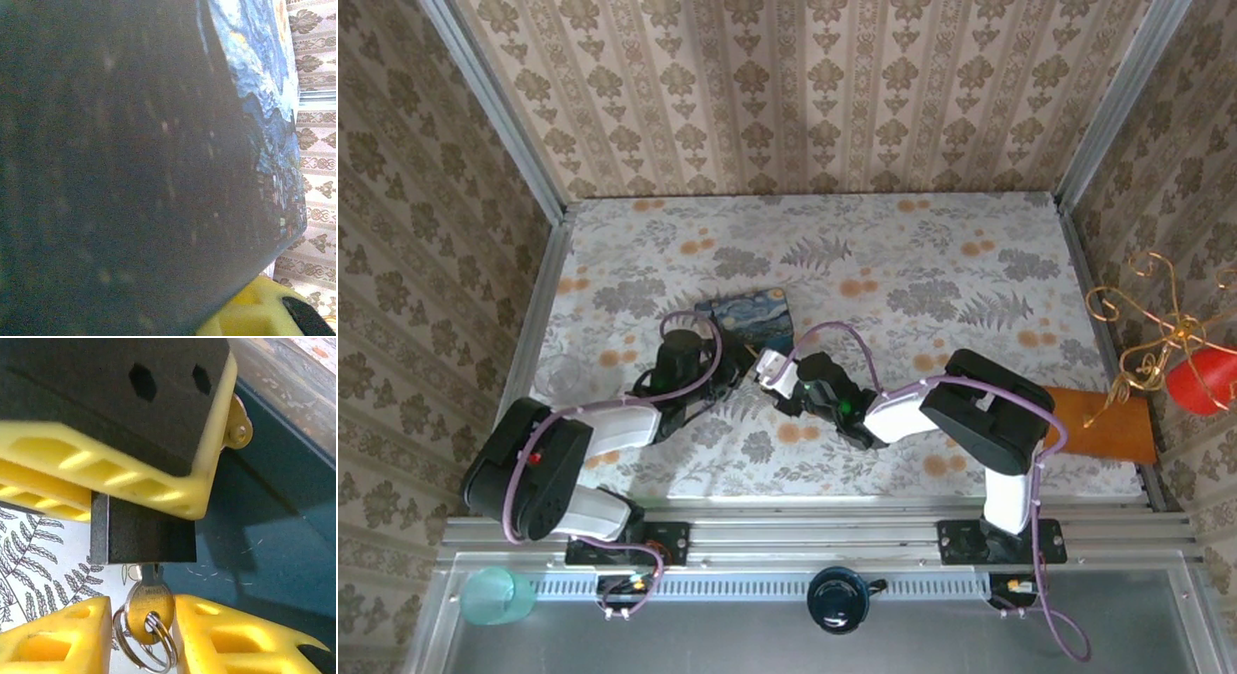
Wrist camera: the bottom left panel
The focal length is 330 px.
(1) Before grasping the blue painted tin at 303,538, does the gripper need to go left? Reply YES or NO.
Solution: NO.
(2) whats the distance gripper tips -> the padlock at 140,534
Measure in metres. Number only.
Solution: 0.030
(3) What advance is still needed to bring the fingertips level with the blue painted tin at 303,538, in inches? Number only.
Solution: 0.3
